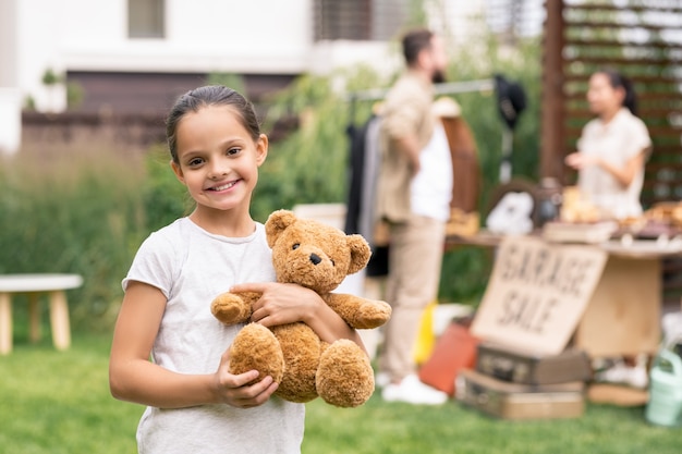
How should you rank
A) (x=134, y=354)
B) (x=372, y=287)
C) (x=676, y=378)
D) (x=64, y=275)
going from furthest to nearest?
(x=64, y=275), (x=372, y=287), (x=676, y=378), (x=134, y=354)

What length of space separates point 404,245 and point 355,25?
29.5ft

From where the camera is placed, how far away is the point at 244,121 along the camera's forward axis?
87.7 inches

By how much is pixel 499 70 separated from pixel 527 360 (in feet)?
16.5

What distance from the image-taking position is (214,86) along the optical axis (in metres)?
2.27

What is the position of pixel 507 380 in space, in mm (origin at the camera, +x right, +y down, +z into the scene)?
(888, 821, 6184)

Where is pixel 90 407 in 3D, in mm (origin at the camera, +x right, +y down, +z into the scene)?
(-1334, 965, 6172)

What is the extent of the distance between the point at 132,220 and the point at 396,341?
3460mm

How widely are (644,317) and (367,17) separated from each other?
9354mm

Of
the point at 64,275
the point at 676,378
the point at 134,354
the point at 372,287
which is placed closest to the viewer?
the point at 134,354

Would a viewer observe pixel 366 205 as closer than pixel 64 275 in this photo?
Yes

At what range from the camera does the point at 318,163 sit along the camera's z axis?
10.2m

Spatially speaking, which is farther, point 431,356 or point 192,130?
point 431,356

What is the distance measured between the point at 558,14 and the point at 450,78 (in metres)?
2.33

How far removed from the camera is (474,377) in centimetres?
629

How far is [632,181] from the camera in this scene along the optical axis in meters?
6.80

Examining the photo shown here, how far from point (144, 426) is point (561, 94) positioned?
6.58 metres

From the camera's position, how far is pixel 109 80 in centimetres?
1475

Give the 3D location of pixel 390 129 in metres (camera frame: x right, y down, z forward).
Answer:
(0.27, -0.54, 6.34)

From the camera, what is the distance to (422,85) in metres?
6.50

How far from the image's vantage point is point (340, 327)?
2.25 m

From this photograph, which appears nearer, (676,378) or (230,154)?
(230,154)

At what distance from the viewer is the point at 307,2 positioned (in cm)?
1523
